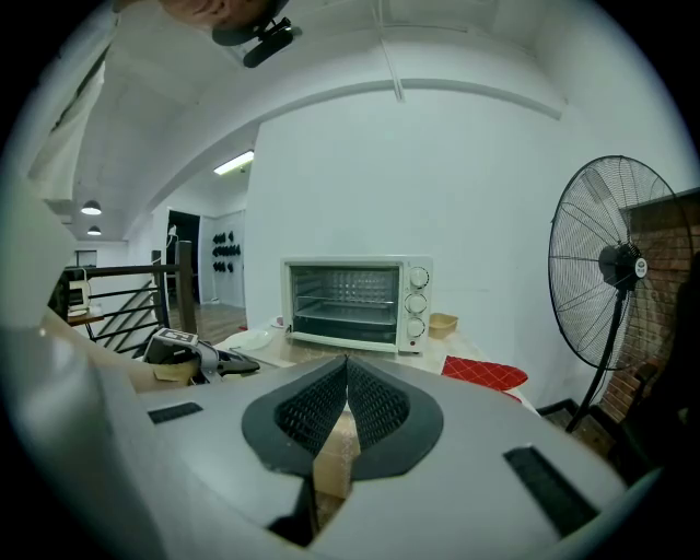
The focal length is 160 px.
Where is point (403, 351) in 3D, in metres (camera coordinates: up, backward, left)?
(-0.200, -0.403, -0.138)

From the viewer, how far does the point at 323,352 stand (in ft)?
1.396

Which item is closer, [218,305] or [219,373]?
[219,373]

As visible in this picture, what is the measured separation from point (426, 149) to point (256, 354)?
3.521 feet

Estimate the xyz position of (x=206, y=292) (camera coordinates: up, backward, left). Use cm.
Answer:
(-43.2, -345.9, 370.9)

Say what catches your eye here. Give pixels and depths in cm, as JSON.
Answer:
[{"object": "toaster oven", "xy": [356, 302], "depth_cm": 65.4}]

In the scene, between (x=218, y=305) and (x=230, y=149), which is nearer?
(x=230, y=149)

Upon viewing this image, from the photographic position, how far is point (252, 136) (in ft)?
6.849

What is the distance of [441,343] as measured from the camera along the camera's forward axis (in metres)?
0.468

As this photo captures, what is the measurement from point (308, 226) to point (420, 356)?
75.6 cm

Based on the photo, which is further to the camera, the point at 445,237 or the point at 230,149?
the point at 230,149

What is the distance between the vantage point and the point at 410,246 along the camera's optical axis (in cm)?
71.2

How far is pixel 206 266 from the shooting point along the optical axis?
11.249ft

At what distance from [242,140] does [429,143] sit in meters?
3.307

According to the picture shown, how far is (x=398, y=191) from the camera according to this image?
0.706m

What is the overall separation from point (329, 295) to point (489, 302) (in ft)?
2.407

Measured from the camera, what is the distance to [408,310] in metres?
0.383

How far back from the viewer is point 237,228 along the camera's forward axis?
10.804 feet
